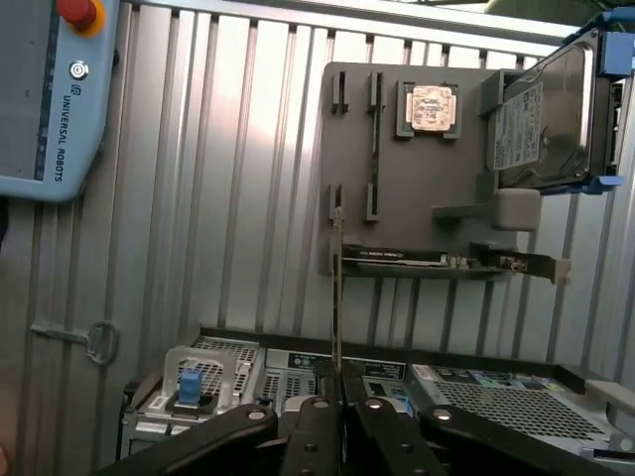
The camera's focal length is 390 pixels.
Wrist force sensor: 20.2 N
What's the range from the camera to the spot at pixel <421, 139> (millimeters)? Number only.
395
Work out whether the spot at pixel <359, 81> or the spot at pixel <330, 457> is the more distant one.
spot at pixel <359, 81>
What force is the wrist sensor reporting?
The wrist force sensor reports 20.2 N.
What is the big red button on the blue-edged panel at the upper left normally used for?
Emergency stopping the robot
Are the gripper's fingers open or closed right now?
Closed on a thin strip
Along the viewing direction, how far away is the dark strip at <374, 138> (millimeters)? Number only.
388
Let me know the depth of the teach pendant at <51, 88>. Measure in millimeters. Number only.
357
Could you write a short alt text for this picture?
A robot's-eye view of computer parts on a grey holder, with server hardware below and a ridged metal wall behind.
